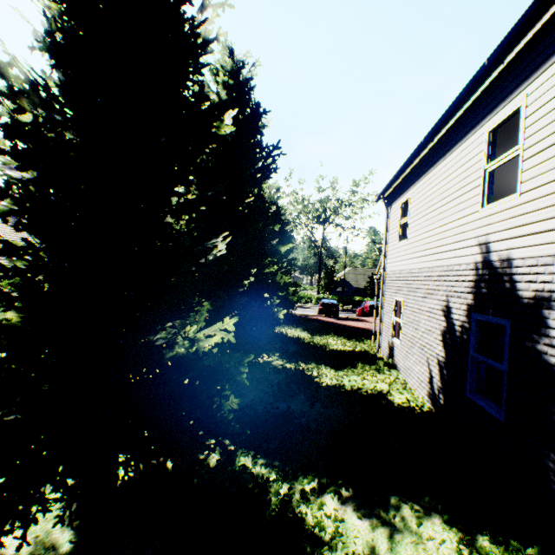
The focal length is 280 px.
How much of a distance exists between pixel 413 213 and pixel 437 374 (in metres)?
4.93

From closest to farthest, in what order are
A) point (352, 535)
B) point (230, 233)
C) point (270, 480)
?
point (352, 535)
point (270, 480)
point (230, 233)

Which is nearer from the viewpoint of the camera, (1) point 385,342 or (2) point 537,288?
(2) point 537,288

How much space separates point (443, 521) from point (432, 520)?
0.14m

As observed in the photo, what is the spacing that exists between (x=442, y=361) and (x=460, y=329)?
1.08m

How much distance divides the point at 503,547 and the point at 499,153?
847 cm

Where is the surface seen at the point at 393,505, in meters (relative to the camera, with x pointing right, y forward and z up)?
(1.71, 4.09, -3.36)

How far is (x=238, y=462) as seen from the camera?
226 inches

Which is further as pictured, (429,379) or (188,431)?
(429,379)

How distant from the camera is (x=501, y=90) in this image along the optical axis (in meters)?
4.89

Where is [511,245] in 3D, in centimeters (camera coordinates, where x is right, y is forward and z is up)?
(371, 441, 50)

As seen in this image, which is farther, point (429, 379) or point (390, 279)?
point (390, 279)

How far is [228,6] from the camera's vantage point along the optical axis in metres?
5.04

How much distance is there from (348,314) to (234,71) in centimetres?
3289

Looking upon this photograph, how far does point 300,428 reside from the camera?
668 centimetres

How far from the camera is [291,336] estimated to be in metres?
15.2

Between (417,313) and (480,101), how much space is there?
5.17 metres

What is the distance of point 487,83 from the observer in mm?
5043

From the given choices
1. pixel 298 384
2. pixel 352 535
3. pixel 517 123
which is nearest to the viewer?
pixel 352 535

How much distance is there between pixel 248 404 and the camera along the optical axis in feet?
26.5

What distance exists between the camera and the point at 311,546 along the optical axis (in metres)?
3.70

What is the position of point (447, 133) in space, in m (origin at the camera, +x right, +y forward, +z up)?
(4.13, 6.72, 3.50)

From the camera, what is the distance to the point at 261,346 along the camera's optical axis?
9.54 meters
